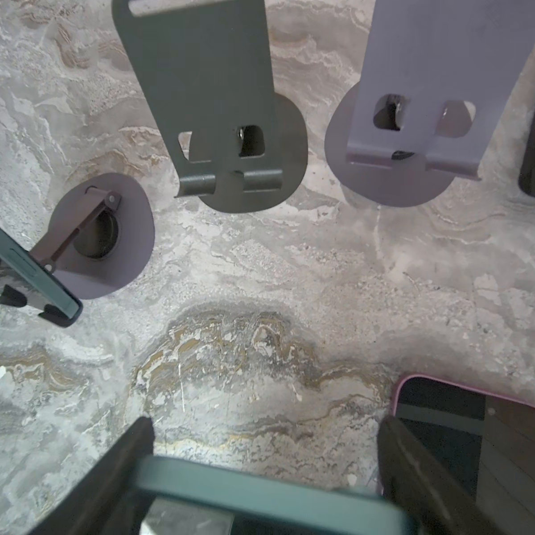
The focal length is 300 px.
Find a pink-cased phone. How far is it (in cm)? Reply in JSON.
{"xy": [506, 440], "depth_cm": 14.6}
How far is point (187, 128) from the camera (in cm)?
14.5
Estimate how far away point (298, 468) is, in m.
0.167
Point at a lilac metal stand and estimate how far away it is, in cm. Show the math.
Location: (427, 69)
Opposite edges: (364, 57), (500, 116)
Apparent span = sqrt((500 - 364)^2 + (116 - 57)^2) = 148 px
Physical span ≈ 6.2 cm
Depth = focal length * physical span / apparent span = 300 * 6.2 / 148 = 12.6 cm
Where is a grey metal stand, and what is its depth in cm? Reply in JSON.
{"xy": [210, 92], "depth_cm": 13.1}
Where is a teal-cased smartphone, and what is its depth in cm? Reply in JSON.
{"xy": [264, 493], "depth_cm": 6.5}
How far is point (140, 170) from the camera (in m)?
0.219
